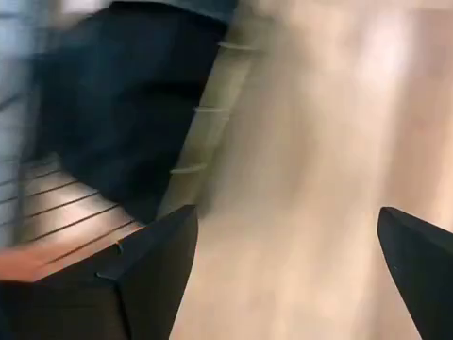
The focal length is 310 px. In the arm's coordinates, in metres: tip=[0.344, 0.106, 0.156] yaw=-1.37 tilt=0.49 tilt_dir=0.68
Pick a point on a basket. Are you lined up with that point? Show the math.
Basket: at (78, 212)
Going straight down, the gripper lands at: (318, 210)
Gap right in the picture ~ -0.234 m
Gap up in the picture ~ -0.005 m
Picture right, in the arm's axes = (cos(yaw), sin(yaw)) = (cos(-1.37), sin(-1.37)) = (0.199, -0.980)
Picture up, in the arm's axes = (-sin(yaw), cos(yaw)) = (0.980, 0.199)
Move = gap right * picture right + gap up * picture up = -0.234 * (0.199, -0.980) + (-0.005) * (0.980, 0.199) = (-0.051, 0.228) m
Goal = tip + move = (0.344, 0.106) + (-0.051, 0.228) = (0.293, 0.334) m
Distance to move = sqrt((-0.051)**2 + 0.228**2) = 0.234 m
Lined up (within 0.02 m)? 0.234 >= 0.02, so no
